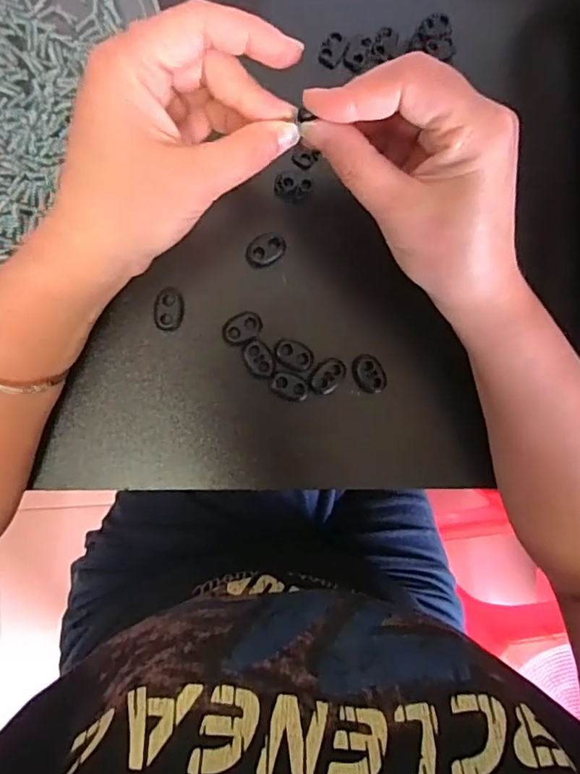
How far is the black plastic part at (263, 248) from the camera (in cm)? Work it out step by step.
Edges: (245, 251), (285, 251)
True size ≈ 2.2 cm
Size in the image = 285 - 245 = 40 px
Focal length ≈ 550 px
Depth = focal length × true size / size in the image = 550 × 2.2 / 40 = 30.2 cm
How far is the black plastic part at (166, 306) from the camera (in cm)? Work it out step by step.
Edges: (168, 287), (168, 331)
True size ≈ 2.4 cm
Size in the image = 331 - 287 = 44 px
Depth = focal length × true size / size in the image = 550 × 2.4 / 44 = 30.0 cm
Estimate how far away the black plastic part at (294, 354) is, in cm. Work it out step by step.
Edges: (275, 355), (313, 355)
True size ≈ 2.1 cm
Size in the image = 313 - 275 = 38 px
Depth = focal length × true size / size in the image = 550 × 2.1 / 38 = 30.4 cm
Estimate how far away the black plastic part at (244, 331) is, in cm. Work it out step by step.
Edges: (222, 328), (262, 328)
True size ≈ 2.2 cm
Size in the image = 262 - 222 = 40 px
Depth = focal length × true size / size in the image = 550 × 2.2 / 40 = 30.2 cm
